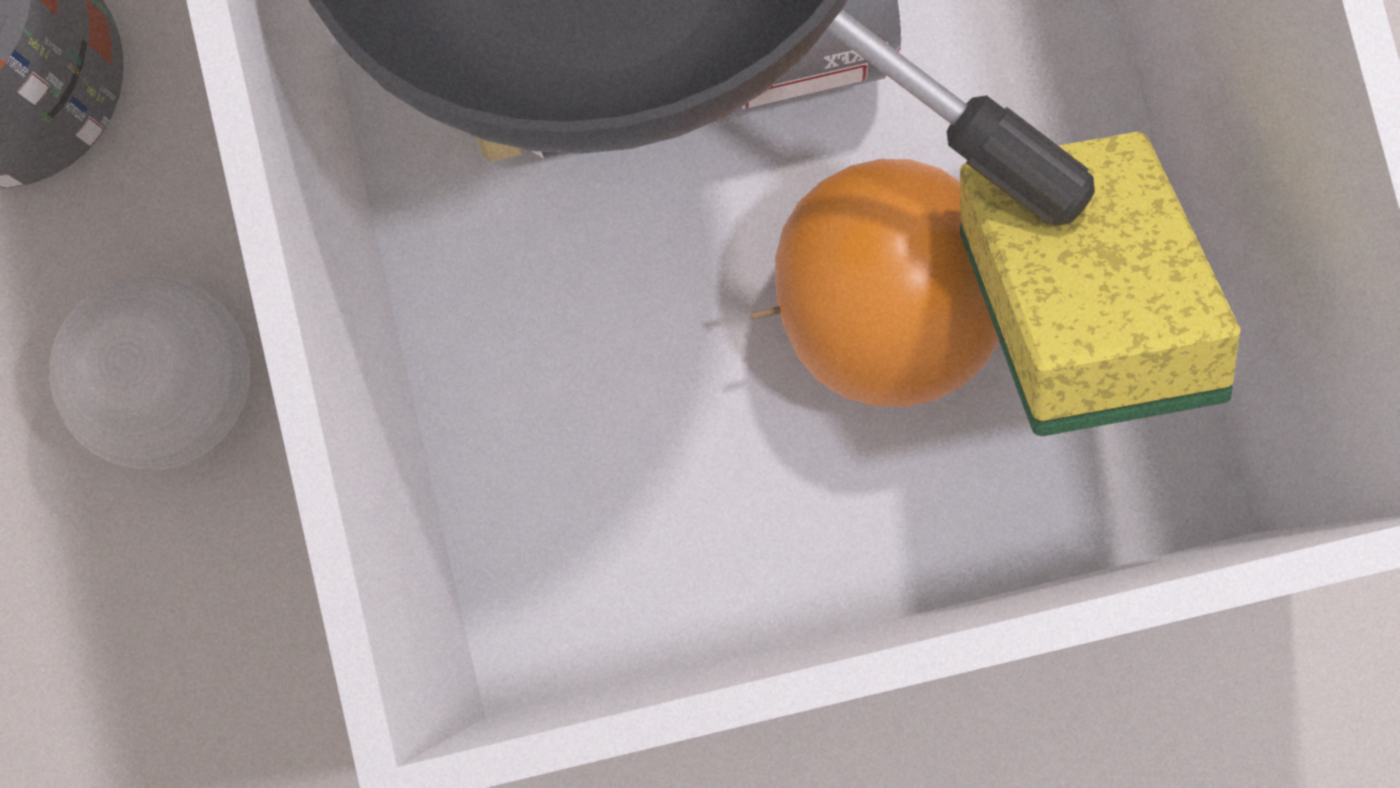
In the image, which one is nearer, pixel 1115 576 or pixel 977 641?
pixel 977 641

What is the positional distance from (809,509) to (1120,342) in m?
0.178

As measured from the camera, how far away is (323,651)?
749 millimetres

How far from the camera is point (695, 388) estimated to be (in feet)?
2.477

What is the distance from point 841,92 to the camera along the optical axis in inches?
30.12

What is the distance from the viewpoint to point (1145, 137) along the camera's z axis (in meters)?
0.661

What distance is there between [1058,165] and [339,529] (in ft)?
0.780

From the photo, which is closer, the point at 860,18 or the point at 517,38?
the point at 517,38

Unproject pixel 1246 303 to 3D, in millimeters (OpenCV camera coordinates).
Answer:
(179, -30, 696)

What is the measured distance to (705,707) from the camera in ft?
1.736

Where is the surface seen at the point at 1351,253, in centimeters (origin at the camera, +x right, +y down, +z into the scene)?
(18.0, -3.9, 58.5)

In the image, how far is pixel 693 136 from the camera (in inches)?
30.06

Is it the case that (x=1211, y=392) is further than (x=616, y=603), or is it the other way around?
(x=616, y=603)

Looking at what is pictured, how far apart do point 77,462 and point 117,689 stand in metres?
0.082

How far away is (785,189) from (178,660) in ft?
0.896

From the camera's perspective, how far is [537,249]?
76.0 cm

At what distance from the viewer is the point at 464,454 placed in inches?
29.64
